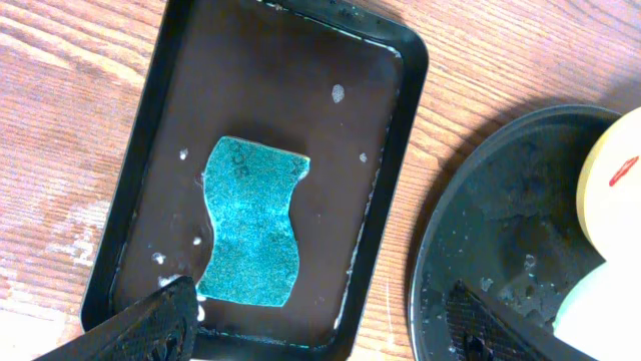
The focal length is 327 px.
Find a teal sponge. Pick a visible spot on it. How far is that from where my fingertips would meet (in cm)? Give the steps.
Where the fingertips would meet: pixel (318, 296), depth ≈ 9.5 cm
Teal sponge: pixel (251, 220), depth ≈ 25.5 cm
Ahead = object depth − fingertip depth = 25.5 − 9.5 = 16.0 cm
Right of the fingertips ≈ -5.4 cm
Down from the fingertips ≈ -0.3 cm
Total distance = √(ahead² + right² + down²) = √(16.0² + (-5.4)² + (-0.3)²) = 16.9 cm
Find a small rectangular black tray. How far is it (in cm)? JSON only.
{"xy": [302, 60], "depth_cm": 26.1}
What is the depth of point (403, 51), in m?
0.268
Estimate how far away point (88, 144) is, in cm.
23.3
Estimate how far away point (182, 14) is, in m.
0.232
